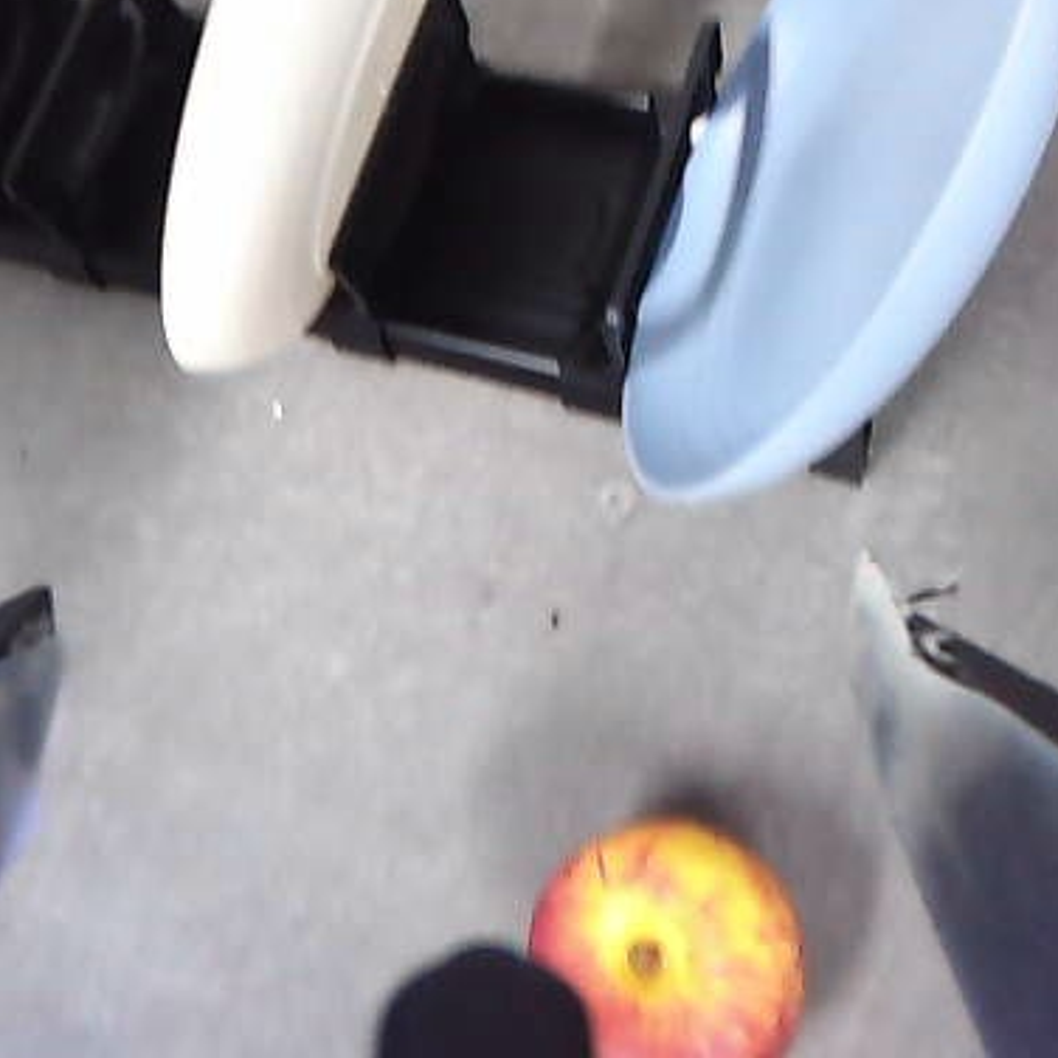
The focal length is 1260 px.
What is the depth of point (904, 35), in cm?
35.0
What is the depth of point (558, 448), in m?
0.43
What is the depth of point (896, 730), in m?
0.12
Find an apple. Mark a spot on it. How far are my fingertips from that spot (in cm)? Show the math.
Where the fingertips would meet: pixel (465, 623), depth ≈ 13.4 cm
Apple: pixel (665, 924), depth ≈ 31.2 cm
Forward = object depth − fingertip depth = 31.2 − 13.4 = 17.8 cm
Right of the fingertips ≈ 4.9 cm
Down from the fingertips ≈ 10.8 cm
Straight-line distance = √(forward² + right² + down²) = √(17.8² + 4.9² + 10.8²) = 21.4 cm
